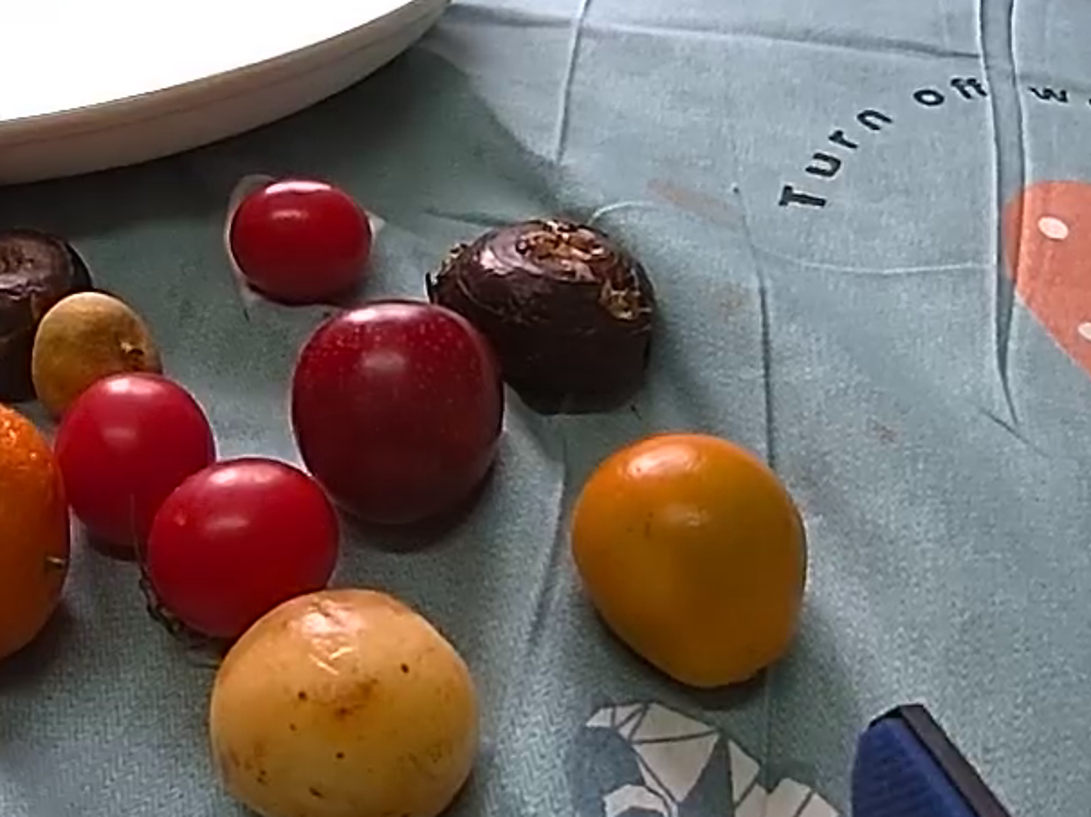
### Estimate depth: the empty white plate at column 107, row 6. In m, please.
Maybe 0.368 meters.

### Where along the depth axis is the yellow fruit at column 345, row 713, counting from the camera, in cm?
About 14.2 centimeters.

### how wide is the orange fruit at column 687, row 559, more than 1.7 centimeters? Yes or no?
Yes.

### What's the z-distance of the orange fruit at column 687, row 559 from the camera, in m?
Close to 0.165 meters.

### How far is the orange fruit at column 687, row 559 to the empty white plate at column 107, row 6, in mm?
About 301 millimeters.

